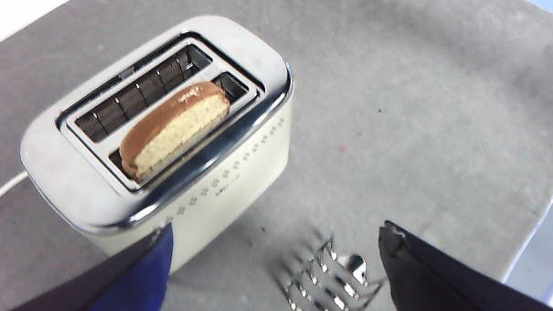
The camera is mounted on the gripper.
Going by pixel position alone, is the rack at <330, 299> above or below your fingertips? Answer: The rack at <330, 299> appears below the fingertips in the shot.
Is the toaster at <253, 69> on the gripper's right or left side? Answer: Left, I think.
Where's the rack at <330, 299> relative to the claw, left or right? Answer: I'm going with right.
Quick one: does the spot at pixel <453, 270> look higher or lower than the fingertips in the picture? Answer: The spot at pixel <453, 270> is lower in the picture.
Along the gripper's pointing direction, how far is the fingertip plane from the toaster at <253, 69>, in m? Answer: Approximately 0.306 meters.
